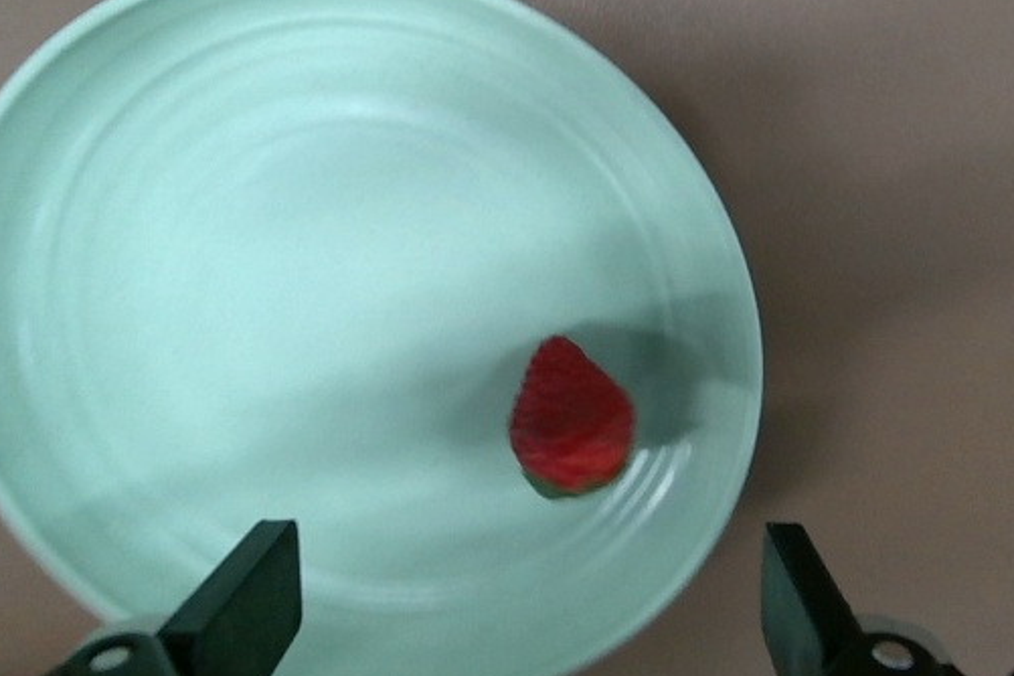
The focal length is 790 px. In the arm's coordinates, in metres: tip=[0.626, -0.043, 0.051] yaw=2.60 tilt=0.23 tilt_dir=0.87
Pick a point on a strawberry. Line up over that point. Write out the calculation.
Strawberry: at (573, 417)
Where the gripper would land: (542, 476)
Gap right in the picture ≈ 0.008 m
Gap up in the picture ≈ 0.013 m
Picture right, in the arm's axes = (cos(yaw), sin(yaw)) = (cos(2.60), sin(2.60)) = (-0.857, 0.516)
Picture up, in the arm's axes = (-sin(yaw), cos(yaw)) = (-0.516, -0.857)
Move = gap right × picture right + gap up × picture up = 0.008 × (-0.857, 0.516) + 0.013 × (-0.516, -0.857) = (-0.014, -0.007) m
New position = tip + move = (0.626, -0.043) + (-0.014, -0.007) = (0.612, -0.050) m
Length of the move = √((-0.014)² + (-0.007)²) = 0.016 m
Already lined up (within 0.02 m)? 0.016 < 0.02, so yes
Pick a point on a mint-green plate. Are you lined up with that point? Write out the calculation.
Mint-green plate: at (274, 223)
Where the gripper would land: (542, 476)
Gap right in the picture ≈ -0.068 m
Gap up in the picture ≈ 0.055 m
Picture right, in the arm's axes = (cos(yaw), sin(yaw)) = (cos(2.60), sin(2.60)) = (-0.857, 0.516)
Picture up, in the arm's axes = (-sin(yaw), cos(yaw)) = (-0.516, -0.857)
Move = gap right × picture right + gap up × picture up = -0.068 × (-0.857, 0.516) + 0.055 × (-0.516, -0.857) = (0.030, -0.082) m
New position = tip + move = (0.626, -0.043) + (0.030, -0.082) = (0.656, -0.125) m
Length of the move = √(0.030² + (-0.082)²) = 0.087 m
Lined up (within 0.02 m)? 0.087 ≥ 0.02, so no
